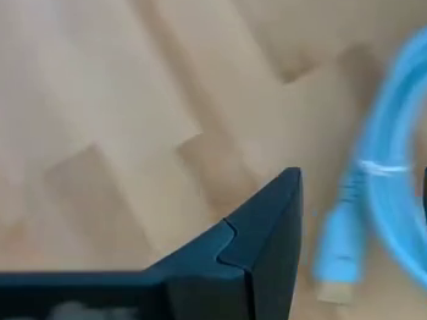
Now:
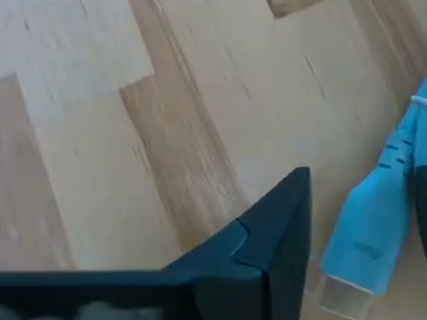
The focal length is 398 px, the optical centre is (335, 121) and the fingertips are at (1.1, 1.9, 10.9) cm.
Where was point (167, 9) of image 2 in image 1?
[204, 82]
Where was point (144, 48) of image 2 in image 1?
[193, 114]
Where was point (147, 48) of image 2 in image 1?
[195, 114]
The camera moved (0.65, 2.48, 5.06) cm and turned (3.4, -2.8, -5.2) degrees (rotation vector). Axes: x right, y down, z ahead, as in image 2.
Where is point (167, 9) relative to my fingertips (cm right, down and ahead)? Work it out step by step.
Same point in image 1: (204, 82)
Lens distortion: small
With the camera's turn undone = (204, 82) rotated by (-3.4, 2.8, 5.2) degrees = (229, 96)
Shift in y = 96 - 9 = 87 px
Pixels from centre = 96 - 121 = -25 px
Depth = (focal length · move down - pixels from centre · move ahead) / shift = (398 · 2.48 - (-25) · 5.06) / 87 = (987.04 - (-126.5)) / 87 = 1113.54 / 87 = 12.8 cm
Right of the camera = (x - centre x) · depth / focal length = (167 - 335) · 12.8 / 398 = -5.4 cm
Down from the camera = (y - centre y) · depth / focal length = (9 - 121) · 12.8 / 398 = -3.6 cm
Offset = (right, down, depth) - fingertips = (-5.4, -3.6, 12.8) - (1.1, 1.9, 10.9) = (-6.5, -5.5, 1.9) cm
Between the fingers? no
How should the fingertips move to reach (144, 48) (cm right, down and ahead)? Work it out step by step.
Same point in image 1: (193, 114)
Lens distortion: small
With the camera's turn undone = (193, 114) rotated by (-3.4, 2.8, 5.2) degrees = (215, 126)
Shift in y = 126 - 48 = 78 px
Pixels from centre = 126 - 121 = 5 px
Depth = (focal length · move down - pixels from centre · move ahead) / shift = (398 · 2.48 - 5 · 5.06) / 78 = (987.04 - 25.3) / 78 = 961.74 / 78 = 12.3 cm
Right of the camera = (x - centre x) · depth / focal length = (144 - 335) · 12.3 / 398 = -5.9 cm
Down from the camera = (y - centre y) · depth / focal length = (48 - 121) · 12.3 / 398 = -2.3 cm
Offset = (right, down, depth) - fingertips = (-5.9, -2.3, 12.3) - (1.1, 1.9, 10.9) = (-7.0, -4.2, 1.4) cm
Between the fingers? no
